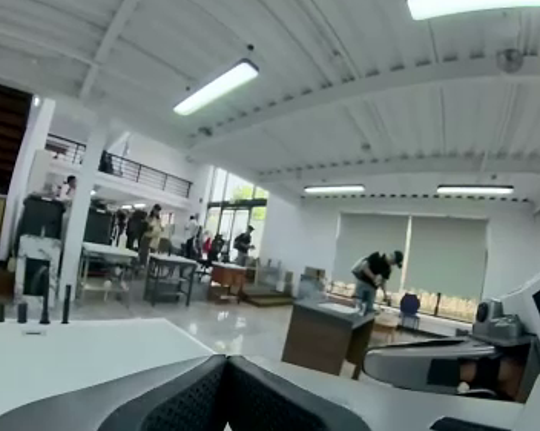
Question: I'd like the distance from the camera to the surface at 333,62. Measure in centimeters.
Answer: 202.6cm

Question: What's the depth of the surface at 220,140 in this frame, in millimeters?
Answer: 3438mm

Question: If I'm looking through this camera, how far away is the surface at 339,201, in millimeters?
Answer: 5660mm

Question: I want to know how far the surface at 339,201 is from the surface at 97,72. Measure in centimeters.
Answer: 526.1cm

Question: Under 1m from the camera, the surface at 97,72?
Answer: no

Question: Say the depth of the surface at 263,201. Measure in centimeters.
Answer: 549.1cm

